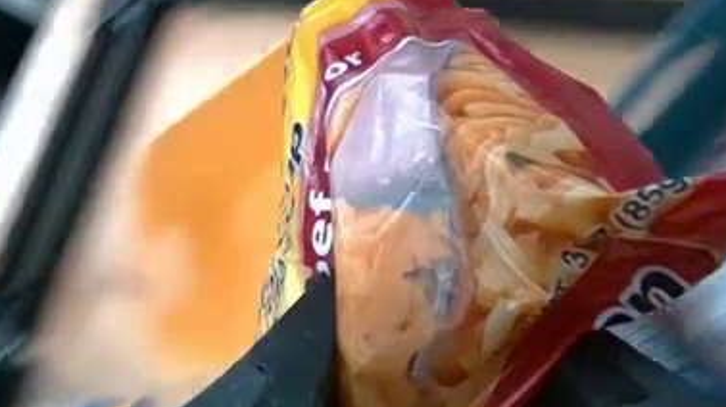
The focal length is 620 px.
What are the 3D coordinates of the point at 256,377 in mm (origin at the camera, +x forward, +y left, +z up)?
(69, 12, -19)

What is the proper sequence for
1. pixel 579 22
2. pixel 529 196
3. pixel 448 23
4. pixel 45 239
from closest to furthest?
pixel 529 196 < pixel 448 23 < pixel 579 22 < pixel 45 239

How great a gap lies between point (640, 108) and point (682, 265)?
0.184 m

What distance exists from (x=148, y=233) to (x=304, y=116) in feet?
0.873

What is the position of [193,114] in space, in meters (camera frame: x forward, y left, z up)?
(0.367, 0.101, 0.053)

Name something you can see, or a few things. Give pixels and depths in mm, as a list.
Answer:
- red noodle packet (471, 219): 76 mm

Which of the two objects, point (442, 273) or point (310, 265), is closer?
point (442, 273)

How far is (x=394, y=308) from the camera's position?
0.251ft

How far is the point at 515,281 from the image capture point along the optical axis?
0.071 meters

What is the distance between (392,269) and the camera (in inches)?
3.09

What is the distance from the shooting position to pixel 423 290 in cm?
7.5

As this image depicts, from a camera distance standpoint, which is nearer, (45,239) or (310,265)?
(310,265)

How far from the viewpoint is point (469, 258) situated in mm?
74

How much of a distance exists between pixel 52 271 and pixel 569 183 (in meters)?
0.517

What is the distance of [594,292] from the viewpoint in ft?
0.242

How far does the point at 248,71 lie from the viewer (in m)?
0.353

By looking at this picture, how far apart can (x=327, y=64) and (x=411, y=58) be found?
0.059 ft

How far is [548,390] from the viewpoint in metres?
0.072
